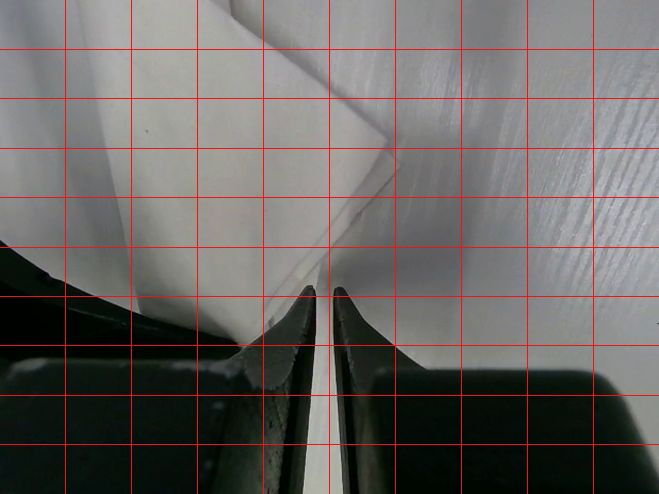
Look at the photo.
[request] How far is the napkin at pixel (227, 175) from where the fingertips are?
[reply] 0.06 metres.
